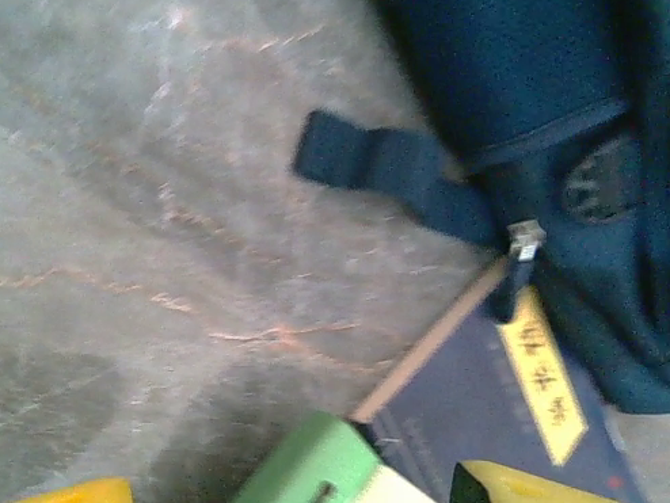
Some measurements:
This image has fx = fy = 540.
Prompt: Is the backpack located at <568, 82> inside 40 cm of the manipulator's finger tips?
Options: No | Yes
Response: Yes

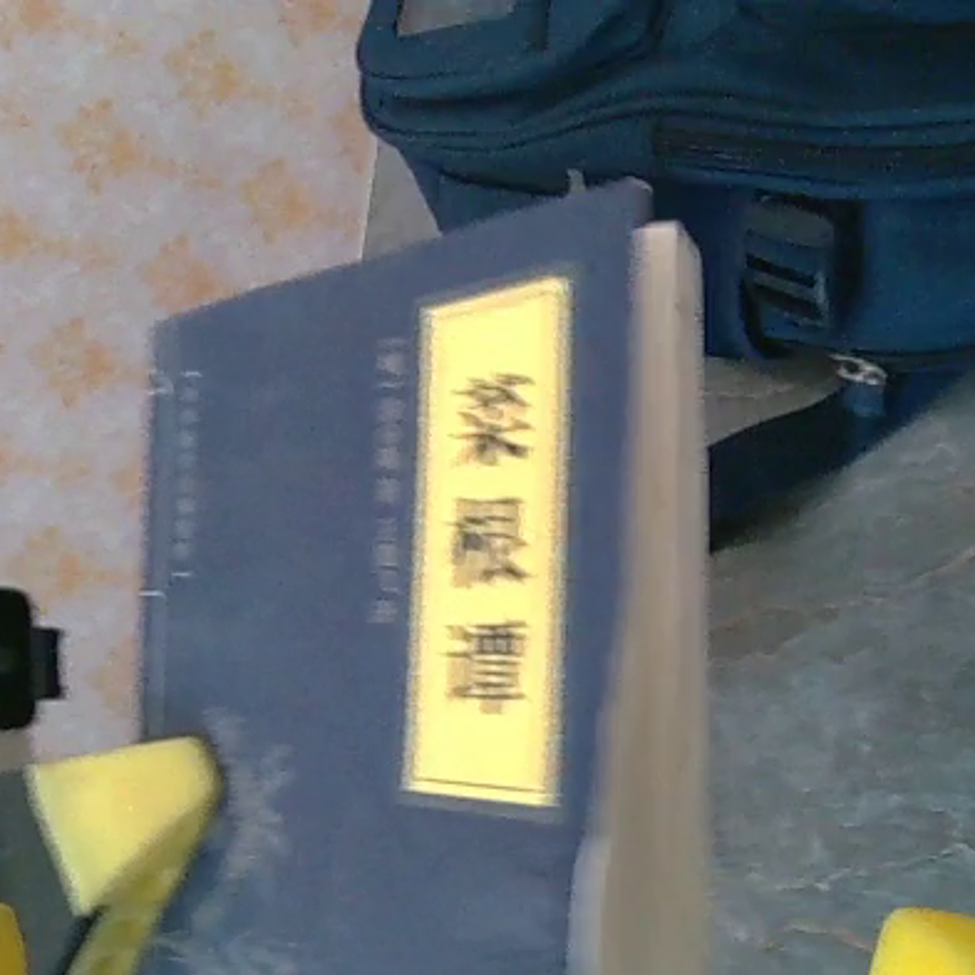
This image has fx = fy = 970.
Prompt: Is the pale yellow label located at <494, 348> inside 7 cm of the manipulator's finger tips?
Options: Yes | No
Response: No

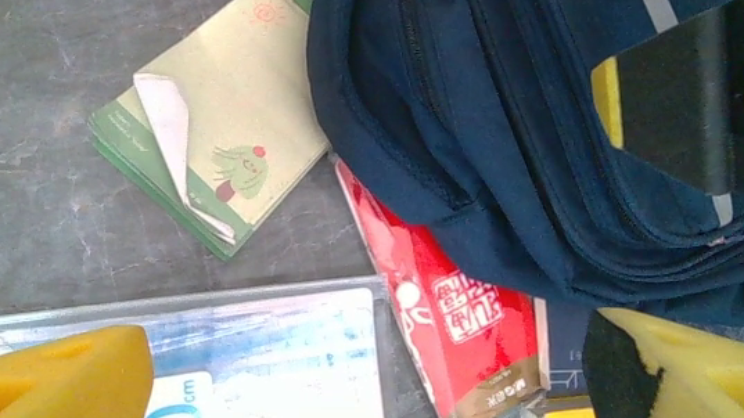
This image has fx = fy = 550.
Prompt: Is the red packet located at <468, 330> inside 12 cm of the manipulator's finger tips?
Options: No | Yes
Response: No

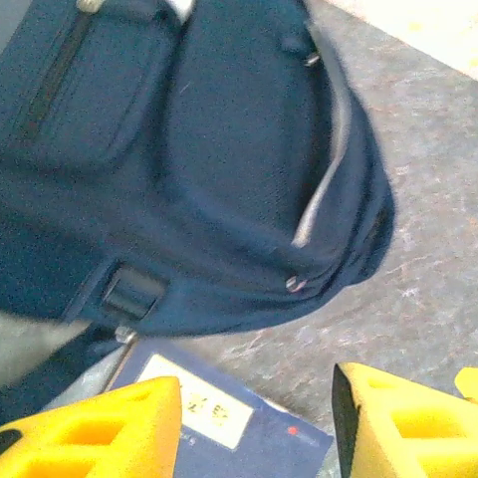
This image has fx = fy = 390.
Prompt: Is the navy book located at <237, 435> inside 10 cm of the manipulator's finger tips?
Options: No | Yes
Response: No

